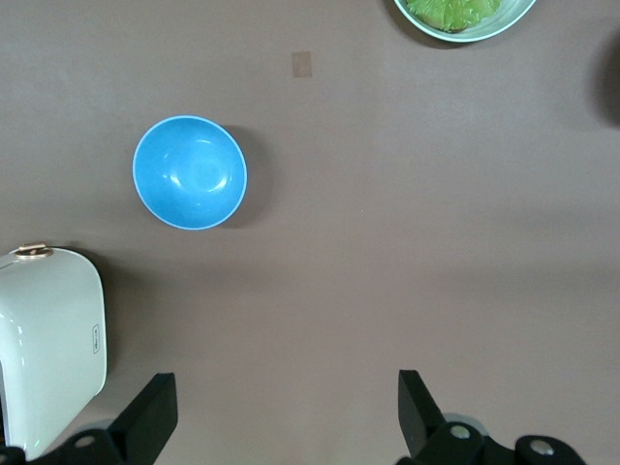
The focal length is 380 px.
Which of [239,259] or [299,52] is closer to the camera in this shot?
[299,52]

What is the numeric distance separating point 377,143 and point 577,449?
1.959ft

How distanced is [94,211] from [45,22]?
23.4 centimetres

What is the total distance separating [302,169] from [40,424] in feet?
1.396

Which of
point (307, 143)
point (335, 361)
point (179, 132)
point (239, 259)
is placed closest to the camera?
point (179, 132)

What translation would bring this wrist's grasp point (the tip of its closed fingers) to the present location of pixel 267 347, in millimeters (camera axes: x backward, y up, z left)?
(-394, -102, 57)

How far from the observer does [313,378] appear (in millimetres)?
572

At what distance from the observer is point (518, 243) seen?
52.5cm

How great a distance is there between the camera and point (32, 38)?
456mm

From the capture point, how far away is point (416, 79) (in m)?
0.473

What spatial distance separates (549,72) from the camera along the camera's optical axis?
18.61 inches

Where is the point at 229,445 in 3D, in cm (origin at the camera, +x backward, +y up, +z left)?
(-60.0, -33.6, 13.5)

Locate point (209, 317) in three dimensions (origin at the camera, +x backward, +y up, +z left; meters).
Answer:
(-0.546, -0.117, 0.150)

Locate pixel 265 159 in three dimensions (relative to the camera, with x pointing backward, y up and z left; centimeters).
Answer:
(-49.5, 10.2, 6.2)

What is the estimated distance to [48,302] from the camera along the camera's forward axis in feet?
1.387

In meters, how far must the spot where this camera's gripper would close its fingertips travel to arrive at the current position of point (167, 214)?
0.354

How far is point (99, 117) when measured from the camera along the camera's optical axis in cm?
48.0

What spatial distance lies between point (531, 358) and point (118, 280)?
24.56 inches

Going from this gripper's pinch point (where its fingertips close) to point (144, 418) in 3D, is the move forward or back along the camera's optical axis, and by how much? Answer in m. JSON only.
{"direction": "back", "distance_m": 0.042}

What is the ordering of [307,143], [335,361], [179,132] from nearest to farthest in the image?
[179,132], [307,143], [335,361]

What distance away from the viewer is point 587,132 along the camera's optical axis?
49.1cm

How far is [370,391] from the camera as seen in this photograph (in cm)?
57.9

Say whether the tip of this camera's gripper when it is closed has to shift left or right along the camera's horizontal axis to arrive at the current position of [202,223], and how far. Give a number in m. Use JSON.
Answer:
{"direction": "left", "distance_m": 0.127}

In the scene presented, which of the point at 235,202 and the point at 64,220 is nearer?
the point at 235,202

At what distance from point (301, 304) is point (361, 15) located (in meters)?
0.387

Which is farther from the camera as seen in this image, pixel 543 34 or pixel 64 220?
pixel 64 220

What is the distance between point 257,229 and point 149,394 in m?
0.393
